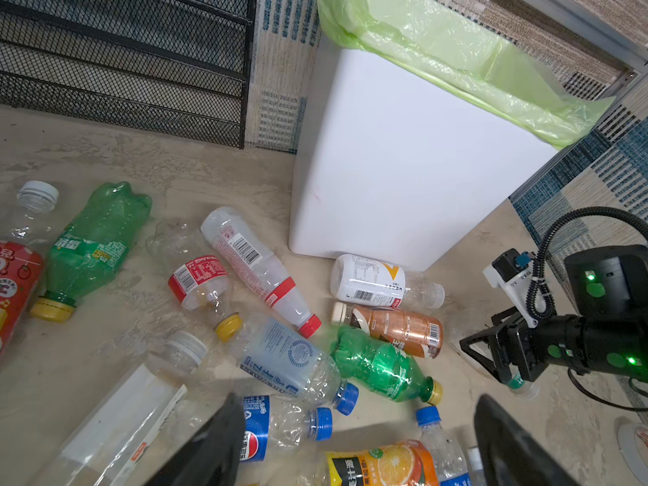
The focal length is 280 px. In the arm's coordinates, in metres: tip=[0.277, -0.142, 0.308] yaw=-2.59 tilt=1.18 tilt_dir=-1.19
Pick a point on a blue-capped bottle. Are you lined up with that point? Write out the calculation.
Blue-capped bottle: pixel (276, 426)
Where the gripper would land if lowered vertically: (259, 466)
Gap right in the picture ≈ 0.004 m
Gap up in the picture ≈ 0.027 m
Picture right, in the arm's axes = (cos(yaw), sin(yaw)) = (cos(-2.59), sin(-2.59)) = (-0.852, -0.524)
Picture up, in the arm's axes = (-sin(yaw), cos(yaw)) = (0.524, -0.852)
Move = gap right × picture right + gap up × picture up = 0.004 × (-0.852, -0.524) + 0.027 × (0.524, -0.852) = (0.011, -0.025) m
Goal = tip + move = (0.277, -0.142) + (0.011, -0.025) = (0.288, -0.167) m
Distance to move = √(0.011² + (-0.025)²) = 0.027 m
Lined up (within 0.02 m)? 0.027 ≥ 0.02, so no
